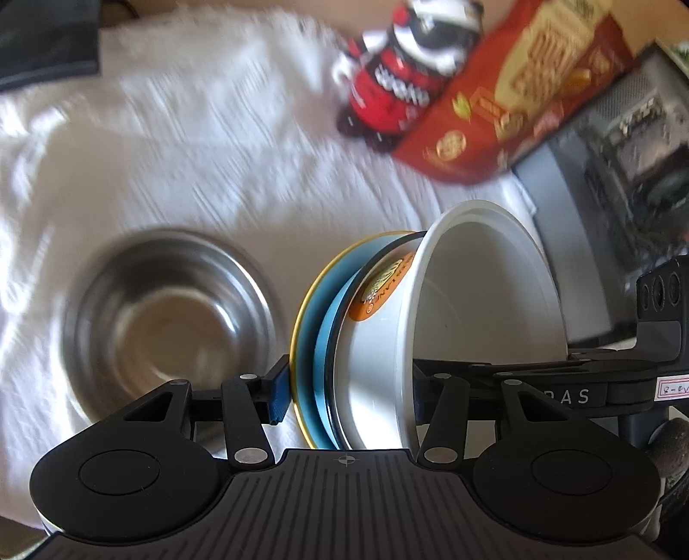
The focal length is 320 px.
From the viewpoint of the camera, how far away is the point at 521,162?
49.8cm

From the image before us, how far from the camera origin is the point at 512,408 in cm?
7.2

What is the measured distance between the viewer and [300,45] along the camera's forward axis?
32.5 centimetres

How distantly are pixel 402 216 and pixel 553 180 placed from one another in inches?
11.66

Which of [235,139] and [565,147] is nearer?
[235,139]

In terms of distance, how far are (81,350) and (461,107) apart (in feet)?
1.53

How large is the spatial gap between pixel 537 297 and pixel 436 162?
309 millimetres

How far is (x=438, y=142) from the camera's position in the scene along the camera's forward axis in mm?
383

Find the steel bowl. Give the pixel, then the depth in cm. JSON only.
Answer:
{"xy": [168, 318], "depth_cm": 24.3}

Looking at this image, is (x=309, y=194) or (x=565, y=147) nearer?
(x=309, y=194)

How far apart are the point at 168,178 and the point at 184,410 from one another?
0.961ft

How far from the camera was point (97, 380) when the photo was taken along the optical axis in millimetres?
196

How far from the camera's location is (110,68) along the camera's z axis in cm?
22.3

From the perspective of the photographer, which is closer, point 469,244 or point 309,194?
point 469,244

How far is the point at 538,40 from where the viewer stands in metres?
0.21

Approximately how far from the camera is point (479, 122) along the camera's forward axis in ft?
1.09

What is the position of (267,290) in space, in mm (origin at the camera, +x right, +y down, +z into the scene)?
(-72, 6, 294)

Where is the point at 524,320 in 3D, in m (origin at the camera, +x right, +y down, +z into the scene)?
(0.107, 0.022, 0.171)
